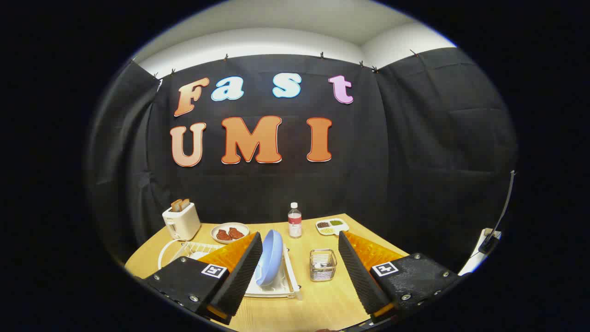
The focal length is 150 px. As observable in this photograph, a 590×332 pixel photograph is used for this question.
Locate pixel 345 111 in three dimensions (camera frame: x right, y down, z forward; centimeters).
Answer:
(30.5, -45.0, 86.4)

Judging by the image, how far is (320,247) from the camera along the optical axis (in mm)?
523

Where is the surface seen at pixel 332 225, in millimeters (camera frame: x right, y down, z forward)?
(164, 295, 675)

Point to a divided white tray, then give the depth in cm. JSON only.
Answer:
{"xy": [332, 226], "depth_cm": 67.1}

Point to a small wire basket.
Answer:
(322, 265)

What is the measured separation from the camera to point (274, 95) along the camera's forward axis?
2.558ft

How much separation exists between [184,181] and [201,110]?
51.8 centimetres

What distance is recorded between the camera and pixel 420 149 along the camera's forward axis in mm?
648

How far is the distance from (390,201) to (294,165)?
0.704m

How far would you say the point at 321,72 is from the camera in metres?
0.803

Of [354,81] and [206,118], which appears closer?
[206,118]

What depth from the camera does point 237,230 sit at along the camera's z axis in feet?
2.082

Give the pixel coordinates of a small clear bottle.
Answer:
[294, 220]

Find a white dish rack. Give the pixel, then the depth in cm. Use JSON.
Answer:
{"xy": [285, 281], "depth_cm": 32.3}

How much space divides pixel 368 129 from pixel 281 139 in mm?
557

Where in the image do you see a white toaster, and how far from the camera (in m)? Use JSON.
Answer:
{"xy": [181, 221], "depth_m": 0.456}

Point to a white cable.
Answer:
(163, 251)

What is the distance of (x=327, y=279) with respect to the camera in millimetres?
299

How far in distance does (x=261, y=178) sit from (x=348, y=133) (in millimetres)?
613

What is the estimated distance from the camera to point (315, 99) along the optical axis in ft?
2.700

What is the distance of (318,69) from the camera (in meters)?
0.796

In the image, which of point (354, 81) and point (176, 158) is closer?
point (176, 158)
